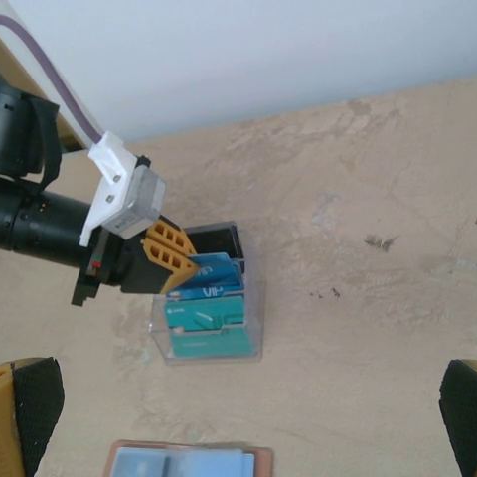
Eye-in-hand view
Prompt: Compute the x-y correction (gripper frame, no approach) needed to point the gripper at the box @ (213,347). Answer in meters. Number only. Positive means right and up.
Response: -0.036, -0.201

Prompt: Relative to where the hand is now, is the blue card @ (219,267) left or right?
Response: left

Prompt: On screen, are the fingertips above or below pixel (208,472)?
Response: above

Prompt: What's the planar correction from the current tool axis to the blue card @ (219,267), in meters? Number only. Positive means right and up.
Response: -0.031, -0.132

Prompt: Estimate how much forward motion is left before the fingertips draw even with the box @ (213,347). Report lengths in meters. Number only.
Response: 0.229

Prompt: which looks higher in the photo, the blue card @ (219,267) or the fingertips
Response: the blue card @ (219,267)

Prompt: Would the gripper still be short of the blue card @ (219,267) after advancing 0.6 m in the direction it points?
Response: no

